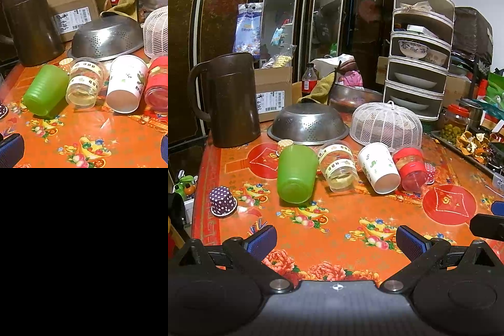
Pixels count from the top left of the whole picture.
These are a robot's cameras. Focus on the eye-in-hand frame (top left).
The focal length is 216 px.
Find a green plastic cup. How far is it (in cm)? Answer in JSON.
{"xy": [45, 90], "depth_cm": 36.3}
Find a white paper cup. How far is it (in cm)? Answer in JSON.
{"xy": [125, 84], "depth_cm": 30.6}
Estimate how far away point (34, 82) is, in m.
0.377
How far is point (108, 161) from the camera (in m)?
0.261
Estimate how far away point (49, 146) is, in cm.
31.3
